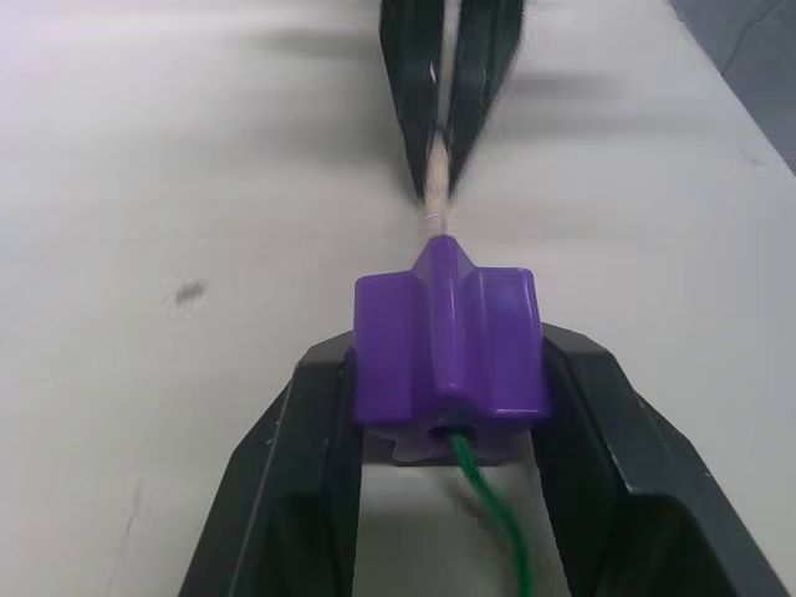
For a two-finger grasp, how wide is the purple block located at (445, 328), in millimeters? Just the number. 30
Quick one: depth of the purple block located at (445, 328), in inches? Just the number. 2.9
